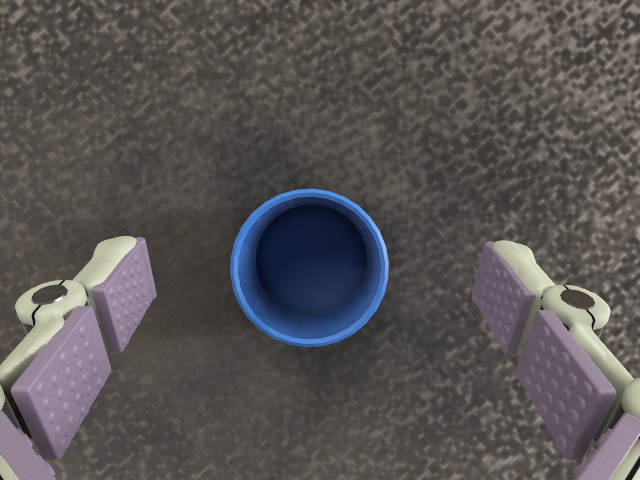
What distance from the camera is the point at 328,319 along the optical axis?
19.9 cm

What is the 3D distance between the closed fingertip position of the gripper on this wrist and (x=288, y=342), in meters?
0.043

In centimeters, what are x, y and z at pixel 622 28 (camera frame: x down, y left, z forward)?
(-10.7, -15.2, 21.5)

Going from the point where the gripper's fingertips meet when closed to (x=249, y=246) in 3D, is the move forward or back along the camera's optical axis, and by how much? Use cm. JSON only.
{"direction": "forward", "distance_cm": 4.8}

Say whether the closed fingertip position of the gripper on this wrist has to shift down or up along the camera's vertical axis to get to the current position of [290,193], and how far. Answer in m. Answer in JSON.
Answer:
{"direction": "up", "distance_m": 0.027}

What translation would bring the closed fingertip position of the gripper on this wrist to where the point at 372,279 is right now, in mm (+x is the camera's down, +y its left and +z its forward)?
(8, -24, 46)

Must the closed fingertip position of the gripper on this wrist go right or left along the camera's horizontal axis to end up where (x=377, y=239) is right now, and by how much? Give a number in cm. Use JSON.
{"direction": "right", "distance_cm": 2.4}

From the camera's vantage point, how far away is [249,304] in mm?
169

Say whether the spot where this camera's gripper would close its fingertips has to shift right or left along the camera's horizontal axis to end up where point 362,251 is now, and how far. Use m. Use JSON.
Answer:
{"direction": "right", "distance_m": 0.023}

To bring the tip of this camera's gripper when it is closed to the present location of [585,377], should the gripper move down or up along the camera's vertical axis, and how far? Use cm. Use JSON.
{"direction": "down", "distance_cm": 1.9}

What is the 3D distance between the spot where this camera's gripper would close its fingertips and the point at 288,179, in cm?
8.7

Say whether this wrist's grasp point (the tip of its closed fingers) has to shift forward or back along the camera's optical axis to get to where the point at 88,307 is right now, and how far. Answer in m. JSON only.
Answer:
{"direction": "back", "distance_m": 0.037}

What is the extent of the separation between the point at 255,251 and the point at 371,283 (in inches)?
2.41

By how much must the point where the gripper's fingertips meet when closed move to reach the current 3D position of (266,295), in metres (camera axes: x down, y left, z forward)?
(0.018, 0.025, 0.070)

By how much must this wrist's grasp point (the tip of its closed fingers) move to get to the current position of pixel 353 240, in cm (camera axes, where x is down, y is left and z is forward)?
(-0.9, -1.8, 7.4)

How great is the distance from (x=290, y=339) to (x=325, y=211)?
72 mm

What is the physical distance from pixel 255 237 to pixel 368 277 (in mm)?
56

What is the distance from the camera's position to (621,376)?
8.8 cm

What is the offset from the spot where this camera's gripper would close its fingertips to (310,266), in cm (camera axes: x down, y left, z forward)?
(0.4, 0.3, 7.4)

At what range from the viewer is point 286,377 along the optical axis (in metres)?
0.218
